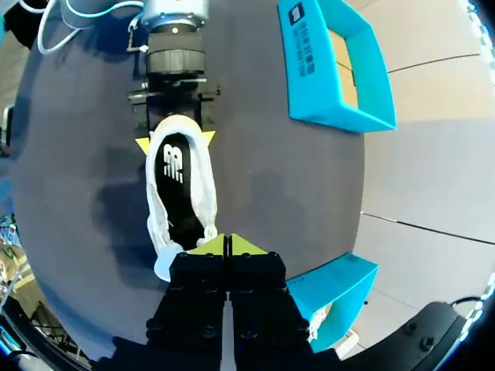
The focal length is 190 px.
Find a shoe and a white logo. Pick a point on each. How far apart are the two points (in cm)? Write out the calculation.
Shoe: at (179, 181), depth ≈ 27.8 cm
White logo: at (172, 153), depth ≈ 26.5 cm
Difference in the image plane ≈ 4.3 cm
Depth difference = 27.8 - 26.5 = 1.3 cm
Straight-line distance = √(difference in the image plane² + depth difference²) = √(4.3² + 1.3²) = 4.5 cm
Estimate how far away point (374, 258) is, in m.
1.22
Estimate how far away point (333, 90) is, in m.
0.26
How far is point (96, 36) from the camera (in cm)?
23.4
